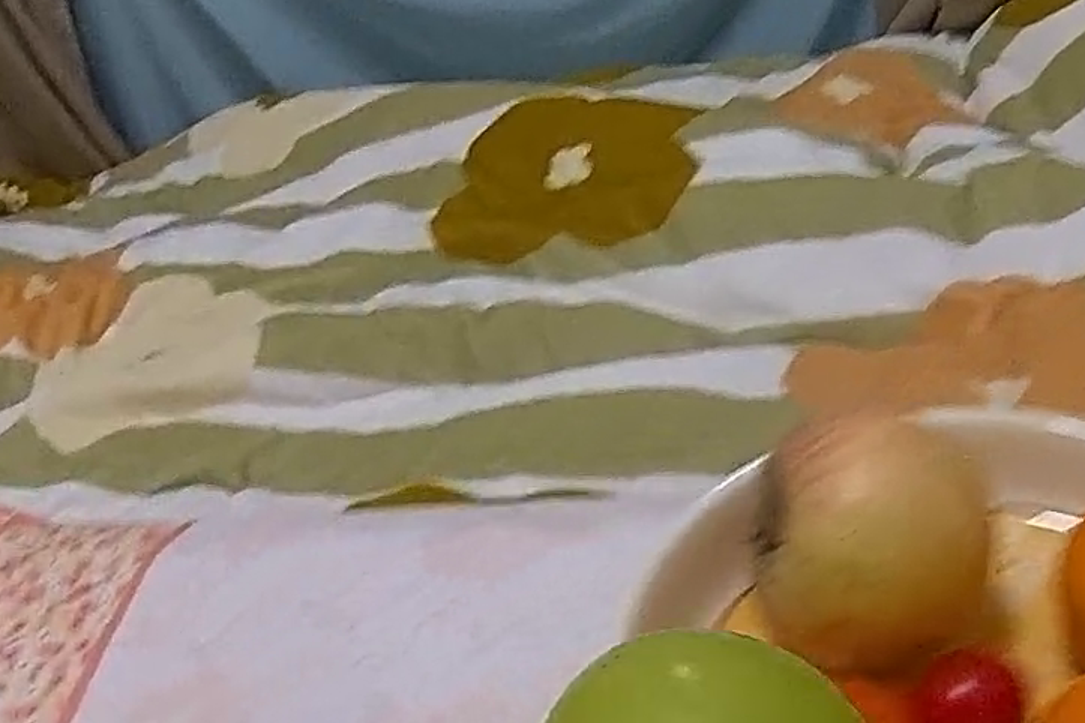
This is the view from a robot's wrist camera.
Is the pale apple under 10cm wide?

Yes.

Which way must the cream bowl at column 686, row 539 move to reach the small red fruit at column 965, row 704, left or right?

Right.

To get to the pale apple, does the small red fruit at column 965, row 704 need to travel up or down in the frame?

Up.

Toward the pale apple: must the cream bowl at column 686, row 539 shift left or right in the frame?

Right.

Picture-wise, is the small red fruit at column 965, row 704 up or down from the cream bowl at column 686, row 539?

Down.

